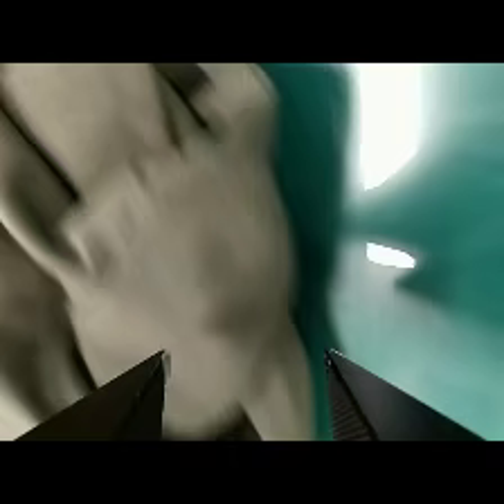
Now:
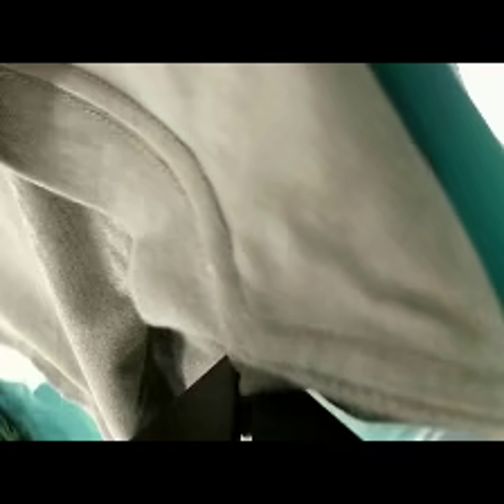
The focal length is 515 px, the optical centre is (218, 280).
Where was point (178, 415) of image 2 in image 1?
on the gripper
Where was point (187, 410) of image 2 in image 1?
on the gripper
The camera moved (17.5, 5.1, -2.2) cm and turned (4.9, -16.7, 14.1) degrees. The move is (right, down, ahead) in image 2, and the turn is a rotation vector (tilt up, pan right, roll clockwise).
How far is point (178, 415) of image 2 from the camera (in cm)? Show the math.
Match in image 1: it moves with the camera, so can't triangulate
Depth ≈ 11.8 cm
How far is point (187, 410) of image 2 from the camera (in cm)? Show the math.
Match in image 1: it moves with the camera, so can't triangulate
Depth ≈ 12.0 cm
